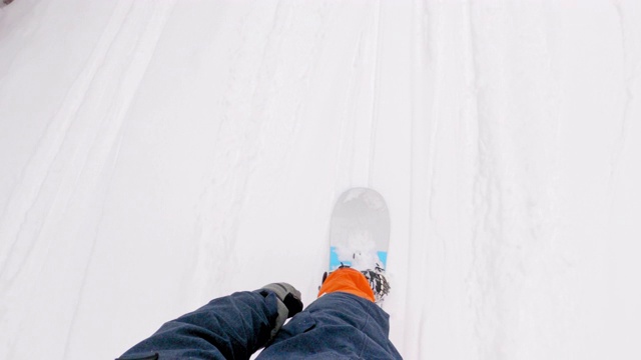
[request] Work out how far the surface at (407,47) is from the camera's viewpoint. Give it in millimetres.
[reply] 2779
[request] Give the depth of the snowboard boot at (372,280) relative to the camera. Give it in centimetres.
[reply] 232.3
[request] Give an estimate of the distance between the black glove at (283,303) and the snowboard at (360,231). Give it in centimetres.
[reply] 61.9
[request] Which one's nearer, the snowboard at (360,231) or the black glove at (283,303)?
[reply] black glove
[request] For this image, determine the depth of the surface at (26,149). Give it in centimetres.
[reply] 302.1
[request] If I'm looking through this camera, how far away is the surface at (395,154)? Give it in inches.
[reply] 100.8
